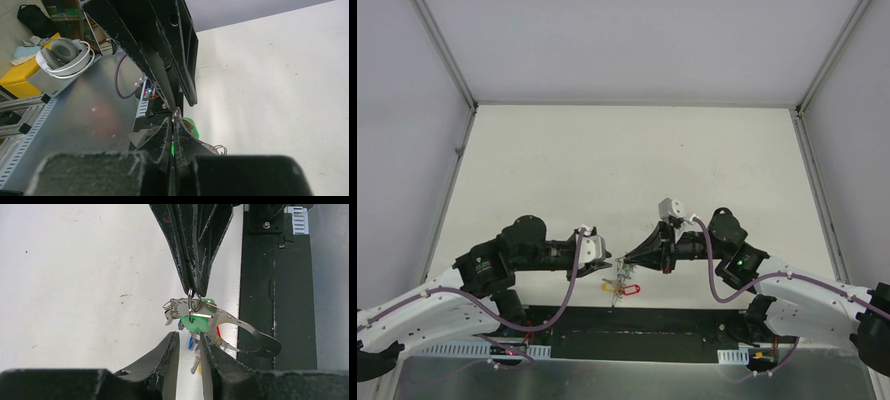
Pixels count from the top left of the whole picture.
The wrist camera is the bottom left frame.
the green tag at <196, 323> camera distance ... 15.5 centimeters
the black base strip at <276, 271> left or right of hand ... right
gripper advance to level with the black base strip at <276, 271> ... 21.7 centimeters
